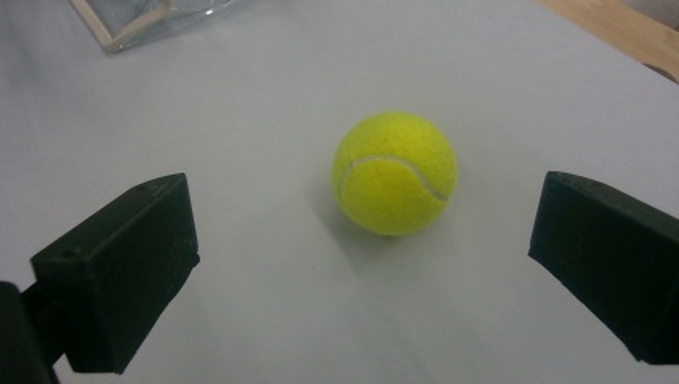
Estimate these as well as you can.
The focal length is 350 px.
Input: Determine whether the fuzzy yellow-green tennis ball is wider than 3.8 cm.
[A] Yes
[B] No
Output: [A] Yes
